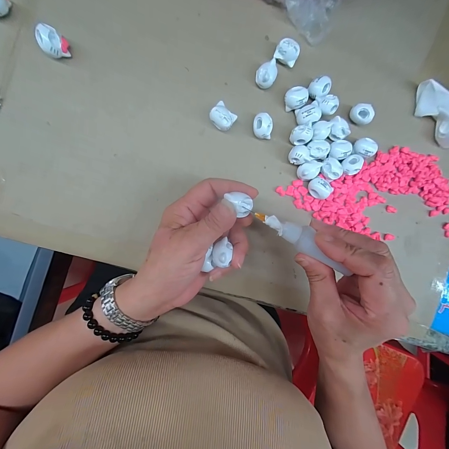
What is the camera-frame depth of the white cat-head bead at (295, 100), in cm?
25.4
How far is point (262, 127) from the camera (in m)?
0.240
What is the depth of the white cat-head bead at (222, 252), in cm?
21.0
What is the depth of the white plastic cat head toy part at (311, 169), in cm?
25.8
